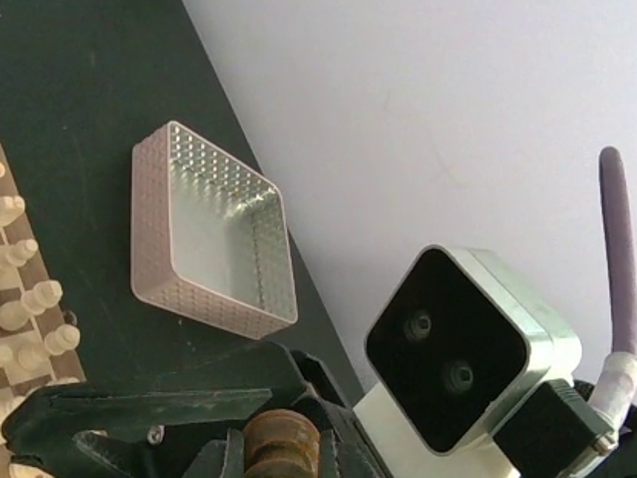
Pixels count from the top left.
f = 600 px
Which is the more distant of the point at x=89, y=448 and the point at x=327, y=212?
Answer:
the point at x=327, y=212
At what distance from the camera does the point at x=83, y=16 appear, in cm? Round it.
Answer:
60 centimeters
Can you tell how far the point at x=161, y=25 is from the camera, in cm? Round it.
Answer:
72 centimeters
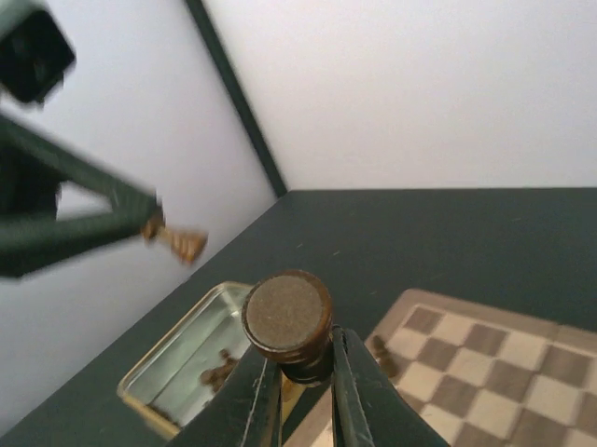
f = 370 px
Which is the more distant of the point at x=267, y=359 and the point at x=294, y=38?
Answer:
the point at x=294, y=38
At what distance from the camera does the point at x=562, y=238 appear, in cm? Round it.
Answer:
41 centimeters
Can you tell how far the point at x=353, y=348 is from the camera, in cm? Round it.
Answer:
8 centimeters
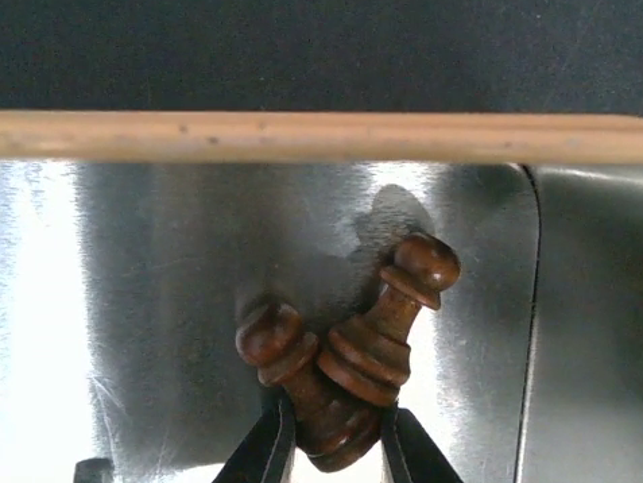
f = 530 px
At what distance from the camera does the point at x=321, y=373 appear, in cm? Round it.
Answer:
9 centimeters
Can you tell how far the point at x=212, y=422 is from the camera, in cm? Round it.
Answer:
10 centimeters
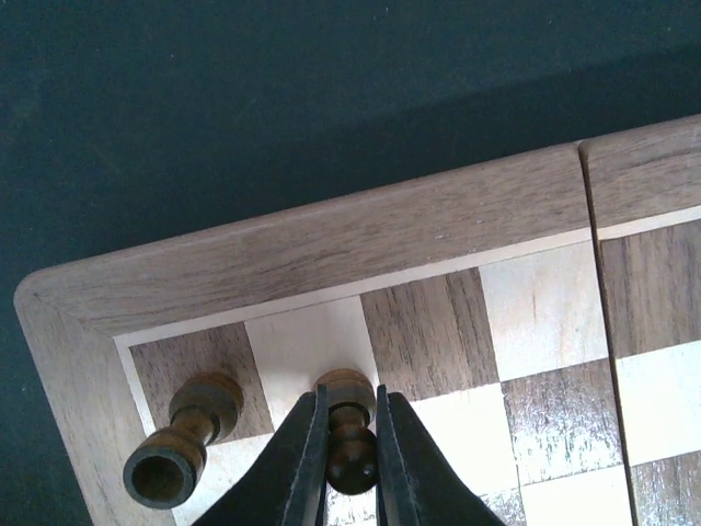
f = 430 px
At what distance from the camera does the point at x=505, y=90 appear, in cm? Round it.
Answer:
12 centimeters
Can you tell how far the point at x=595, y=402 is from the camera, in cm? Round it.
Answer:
11 centimeters
